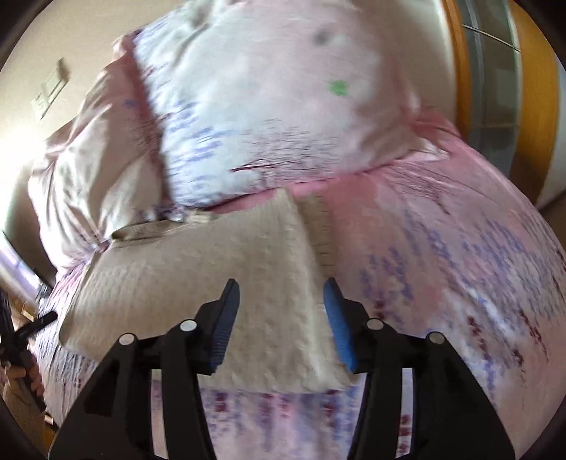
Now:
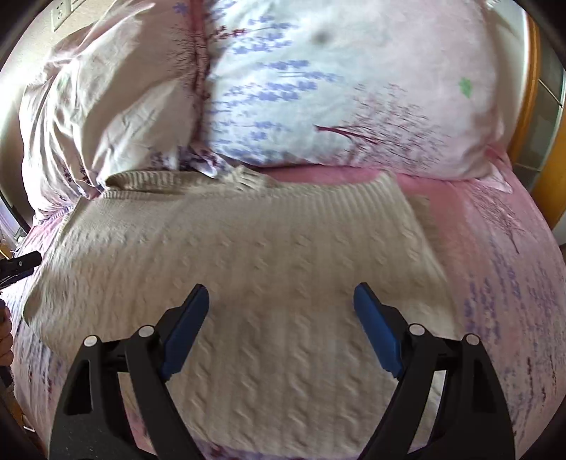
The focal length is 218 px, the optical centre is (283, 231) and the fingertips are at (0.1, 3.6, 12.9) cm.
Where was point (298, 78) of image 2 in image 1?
[209, 141]
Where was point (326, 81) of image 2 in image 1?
[226, 136]
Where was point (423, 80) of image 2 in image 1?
[294, 104]
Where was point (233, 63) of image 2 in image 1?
[171, 140]
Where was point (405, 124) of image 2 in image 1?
[291, 144]
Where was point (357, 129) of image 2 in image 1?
[257, 162]
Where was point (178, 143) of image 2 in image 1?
[151, 202]
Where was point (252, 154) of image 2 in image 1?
[200, 200]
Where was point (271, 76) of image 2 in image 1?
[194, 144]
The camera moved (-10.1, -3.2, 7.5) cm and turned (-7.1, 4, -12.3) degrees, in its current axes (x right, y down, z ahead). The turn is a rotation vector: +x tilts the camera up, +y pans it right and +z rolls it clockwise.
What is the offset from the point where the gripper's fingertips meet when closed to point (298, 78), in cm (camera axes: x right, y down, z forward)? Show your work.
Match in image 1: (209, 141)
Lens distortion: too large to triangulate
Estimated depth ≈ 16.7 cm
Right of the camera ≈ 1.4 cm
Down from the camera ≈ -14.2 cm
Offset = (right, down, depth) − fingertips = (1.4, -14.2, 16.7) − (0.1, 3.6, 12.9) = (1.3, -17.8, 3.8) cm
Between the fingers? no
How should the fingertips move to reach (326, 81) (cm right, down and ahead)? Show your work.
Match in image 1: (226, 136)
Lens distortion: too large to triangulate
Estimated depth ≈ 16.2 cm
Right of the camera ≈ 4.0 cm
Down from the camera ≈ -13.7 cm
Offset = (right, down, depth) − fingertips = (4.0, -13.7, 16.2) − (0.1, 3.6, 12.9) = (3.9, -17.3, 3.3) cm
Between the fingers? no
